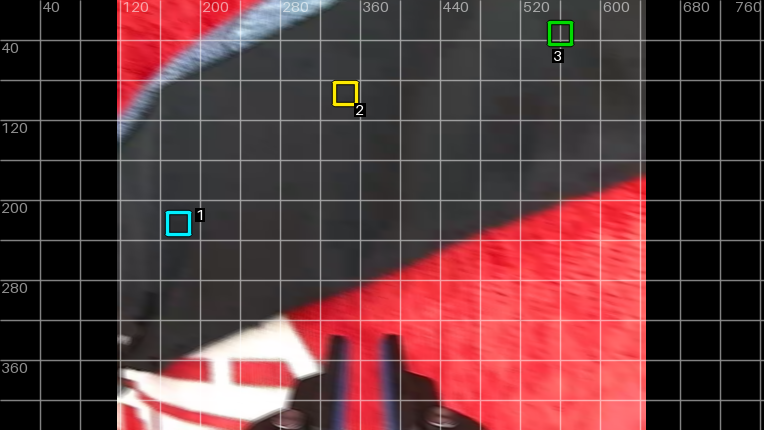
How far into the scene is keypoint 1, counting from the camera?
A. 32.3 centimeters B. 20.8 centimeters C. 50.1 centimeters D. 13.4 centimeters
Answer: B
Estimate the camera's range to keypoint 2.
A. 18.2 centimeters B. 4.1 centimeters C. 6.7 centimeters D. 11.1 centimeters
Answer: A
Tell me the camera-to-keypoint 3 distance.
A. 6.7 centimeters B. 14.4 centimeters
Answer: B
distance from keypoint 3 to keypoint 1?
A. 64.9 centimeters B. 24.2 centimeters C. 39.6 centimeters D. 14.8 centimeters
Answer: B
